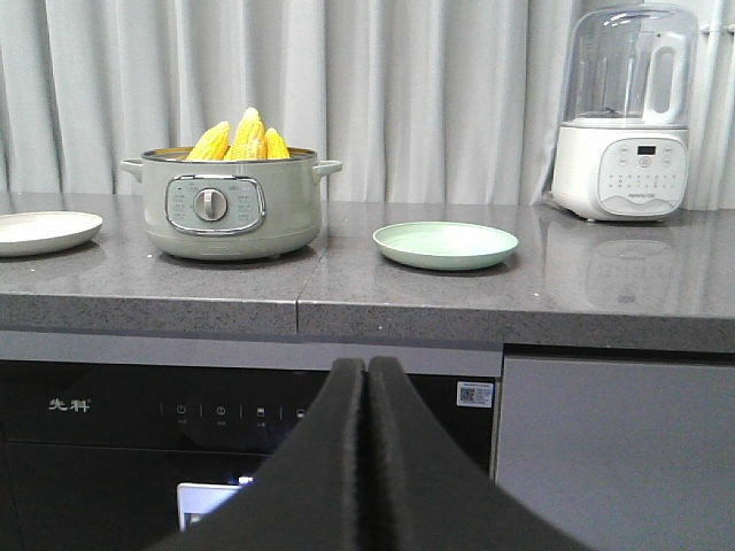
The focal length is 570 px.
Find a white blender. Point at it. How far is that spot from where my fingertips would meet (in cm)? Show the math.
Where the fingertips would meet: pixel (367, 401), depth: about 12.0 cm
White blender: pixel (624, 115), depth: about 101.5 cm
Forward = object depth - fingertip depth = 101.5 - 12.0 = 89.5 cm
Right of the fingertips: about 45.4 cm
Down from the fingertips: about -28.4 cm
Distance = sqrt(forward^2 + right^2 + down^2) = sqrt(89.5^2 + 45.4^2 + (-28.4)^2) = 104.3 cm
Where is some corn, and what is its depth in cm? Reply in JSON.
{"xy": [239, 139], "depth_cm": 80.7}
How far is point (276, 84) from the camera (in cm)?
118.6
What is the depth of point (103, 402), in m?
0.678
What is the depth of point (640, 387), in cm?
62.6
